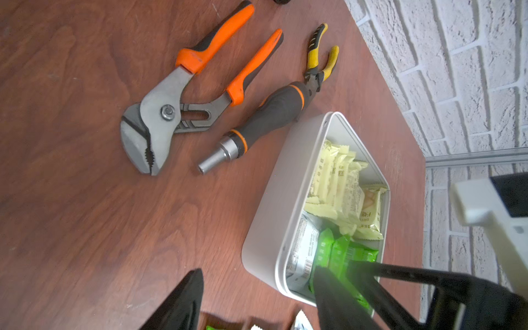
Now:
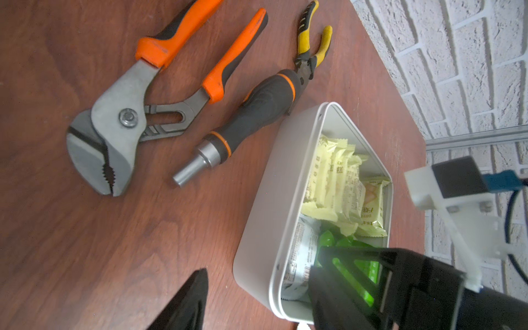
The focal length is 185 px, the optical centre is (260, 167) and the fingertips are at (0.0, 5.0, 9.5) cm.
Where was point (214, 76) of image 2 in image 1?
[236, 83]
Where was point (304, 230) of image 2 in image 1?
[306, 226]
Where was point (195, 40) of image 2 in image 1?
[221, 52]
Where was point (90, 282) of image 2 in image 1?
[126, 246]
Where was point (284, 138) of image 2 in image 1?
[292, 141]
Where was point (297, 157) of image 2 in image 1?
[303, 158]
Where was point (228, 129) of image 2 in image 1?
[245, 128]
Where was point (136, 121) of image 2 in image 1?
[174, 115]
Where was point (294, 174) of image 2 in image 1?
[300, 173]
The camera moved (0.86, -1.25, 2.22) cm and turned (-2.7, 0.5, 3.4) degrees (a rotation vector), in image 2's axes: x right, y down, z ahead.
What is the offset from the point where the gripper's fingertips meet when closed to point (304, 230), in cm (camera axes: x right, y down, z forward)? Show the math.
Match in image 1: (306, 226)
Lens distortion: small
Without the rotation = (306, 226) rotated by (2.7, -0.5, -3.4) degrees = (307, 214)
Shift in y = 214 - 230 = -16 px
Pixels from centre = 214 - 167 = 47 px
Depth = (focal length * move down - pixels from centre * move ahead) / shift = (185 * (-1.25) - 47 * 2.22) / (-16) = (-231.25 - 104.34) / (-16) = -335.59 / (-16) = 21.0 cm
Right of the camera: about 5.0 cm
Down from the camera: about 6.7 cm
From the fingertips = (right, down, depth) - fingertips = (5.0, 6.7, 21.0) - (0.0, 5.0, 9.5) = (5.0, 1.7, 11.5) cm
If I closed now, would that point be between the fingertips? no
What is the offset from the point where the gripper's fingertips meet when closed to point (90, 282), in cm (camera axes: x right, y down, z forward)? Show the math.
Match in image 1: (126, 246)
Lens distortion: small
Without the rotation = (126, 246) rotated by (2.7, -0.5, -3.4) degrees = (131, 244)
Shift in x = 131 - 90 = 41 px
Pixels from centre = 131 - 260 = -129 px
Depth = (focal length * move right - pixels from centre * move ahead) / shift = (185 * 0.86 - (-129) * 2.22) / 41 = (159.1 - (-286.38)) / 41 = 445.48 / 41 = 10.9 cm
Right of the camera: about -10.1 cm
Down from the camera: about 6.3 cm
From the fingertips = (right, down, depth) - fingertips = (-10.1, 6.3, 10.9) - (0.0, 5.0, 9.5) = (-10.1, 1.3, 1.4) cm
If I closed now, would that point be between the fingertips? no
